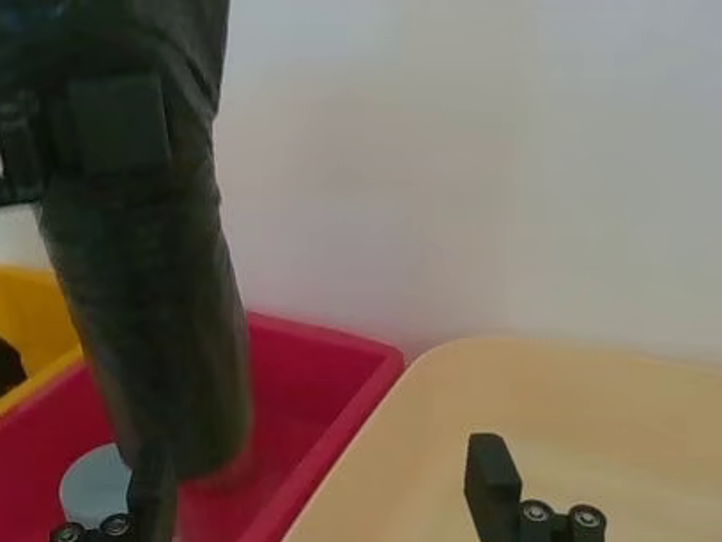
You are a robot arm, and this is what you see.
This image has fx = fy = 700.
the roll near (140, 240) depth estimate (centimetres) = 15
pixel (374, 254) distance from lens (centimetres) = 42
line length pixel (399, 71) to the roll near (140, 240) (centimetres) = 25
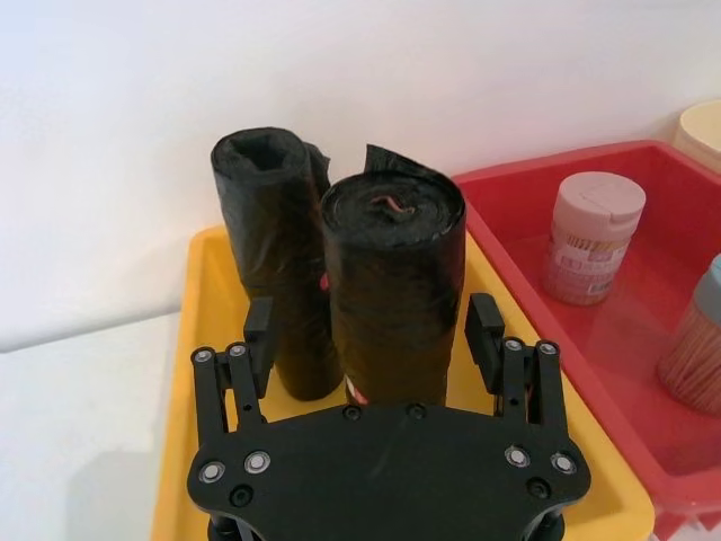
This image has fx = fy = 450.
the garbage bag near (394, 293) depth estimate (centimetres) = 14
pixel (59, 472) distance from lens (centimetres) = 27
line length pixel (181, 241) to the garbage bag near (394, 293) (centimetres) = 24
